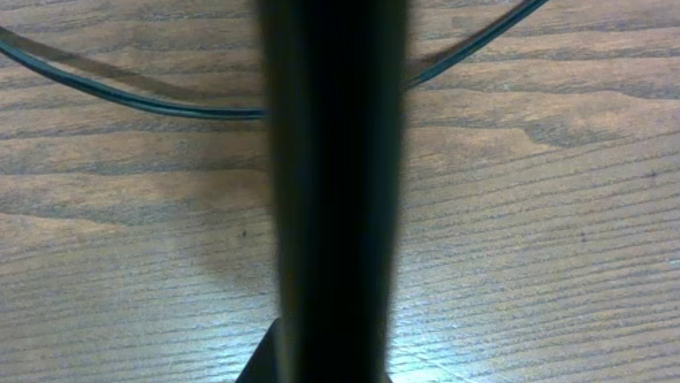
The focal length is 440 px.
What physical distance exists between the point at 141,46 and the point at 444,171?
13.0 cm

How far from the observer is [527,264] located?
0.177 metres

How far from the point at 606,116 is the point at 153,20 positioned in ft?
0.612

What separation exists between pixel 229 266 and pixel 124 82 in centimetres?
8.3

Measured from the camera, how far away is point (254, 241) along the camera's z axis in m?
0.169

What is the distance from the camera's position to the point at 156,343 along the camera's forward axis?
16.4 centimetres

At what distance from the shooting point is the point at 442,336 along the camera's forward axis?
6.83 inches

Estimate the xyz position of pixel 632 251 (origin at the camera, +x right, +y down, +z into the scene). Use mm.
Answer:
(117, 24, 181)

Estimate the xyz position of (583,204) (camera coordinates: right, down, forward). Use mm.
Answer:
(98, 5, 180)

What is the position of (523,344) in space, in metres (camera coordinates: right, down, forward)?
(0.072, 0.060, 0.176)

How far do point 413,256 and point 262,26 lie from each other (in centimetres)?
10.9

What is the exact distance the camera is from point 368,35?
17.5cm

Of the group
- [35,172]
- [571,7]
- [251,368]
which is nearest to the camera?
[251,368]

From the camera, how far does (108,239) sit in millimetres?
164

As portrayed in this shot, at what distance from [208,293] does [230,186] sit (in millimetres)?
42

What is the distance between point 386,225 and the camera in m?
0.173

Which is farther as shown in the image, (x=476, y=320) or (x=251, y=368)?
(x=476, y=320)

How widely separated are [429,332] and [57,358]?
144 mm

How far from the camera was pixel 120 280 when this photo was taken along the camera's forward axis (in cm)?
16.4

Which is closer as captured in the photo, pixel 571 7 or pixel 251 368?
pixel 251 368

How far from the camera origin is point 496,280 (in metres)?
0.176

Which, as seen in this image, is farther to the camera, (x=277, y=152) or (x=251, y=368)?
(x=277, y=152)

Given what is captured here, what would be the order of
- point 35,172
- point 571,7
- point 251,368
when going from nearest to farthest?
1. point 251,368
2. point 35,172
3. point 571,7
